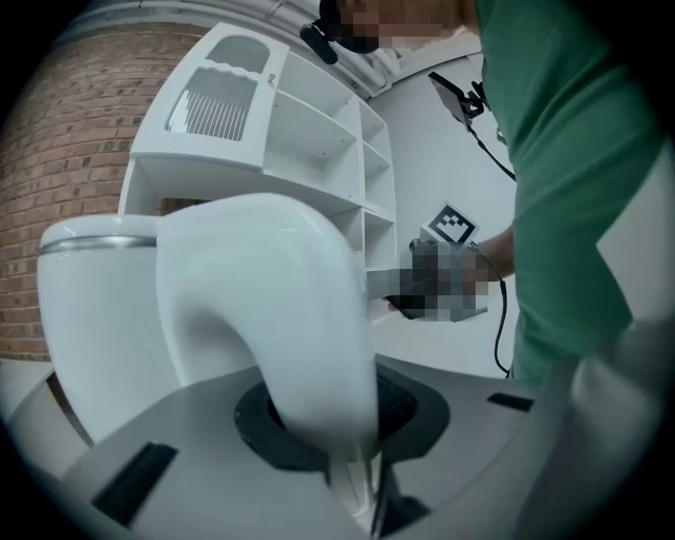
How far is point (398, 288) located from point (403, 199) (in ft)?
3.91

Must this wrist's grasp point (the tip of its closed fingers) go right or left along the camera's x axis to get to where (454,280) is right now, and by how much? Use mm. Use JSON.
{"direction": "right", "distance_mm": 145}

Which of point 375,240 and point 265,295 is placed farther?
point 375,240

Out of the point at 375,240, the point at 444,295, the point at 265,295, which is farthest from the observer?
the point at 375,240

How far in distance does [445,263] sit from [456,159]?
125.6cm

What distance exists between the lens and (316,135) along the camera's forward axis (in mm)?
566

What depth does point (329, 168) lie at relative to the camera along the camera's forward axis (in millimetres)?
720

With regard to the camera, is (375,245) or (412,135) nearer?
(375,245)

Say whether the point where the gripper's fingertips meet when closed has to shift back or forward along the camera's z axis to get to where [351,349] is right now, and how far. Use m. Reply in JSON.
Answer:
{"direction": "back", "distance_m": 0.056}

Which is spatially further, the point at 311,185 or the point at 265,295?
the point at 311,185

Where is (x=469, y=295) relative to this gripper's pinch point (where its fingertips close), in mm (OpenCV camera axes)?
(175, -18, 71)

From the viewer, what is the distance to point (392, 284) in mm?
211

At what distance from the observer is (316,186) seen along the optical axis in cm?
45.8

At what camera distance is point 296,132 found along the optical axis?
0.54 m

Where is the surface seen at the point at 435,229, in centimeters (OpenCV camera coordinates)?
(12.6, -5.3, 18.3)

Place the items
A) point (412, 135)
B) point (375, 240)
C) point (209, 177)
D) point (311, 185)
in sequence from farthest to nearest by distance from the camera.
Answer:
1. point (412, 135)
2. point (375, 240)
3. point (311, 185)
4. point (209, 177)

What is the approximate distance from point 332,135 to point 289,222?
0.77 metres

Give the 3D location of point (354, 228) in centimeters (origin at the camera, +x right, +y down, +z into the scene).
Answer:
(7.5, -17.5, 65.2)

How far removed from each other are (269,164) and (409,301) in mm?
731

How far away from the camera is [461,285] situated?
0.591 ft

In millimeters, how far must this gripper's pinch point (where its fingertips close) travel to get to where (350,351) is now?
62

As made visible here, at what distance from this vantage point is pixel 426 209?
3.429 ft

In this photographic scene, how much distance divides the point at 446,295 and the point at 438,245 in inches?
2.74

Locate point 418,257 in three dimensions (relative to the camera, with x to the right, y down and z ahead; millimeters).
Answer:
(110, -17, 202)

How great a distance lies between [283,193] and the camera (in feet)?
1.55

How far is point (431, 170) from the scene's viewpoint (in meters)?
0.98

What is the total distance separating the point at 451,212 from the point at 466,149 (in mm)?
1247
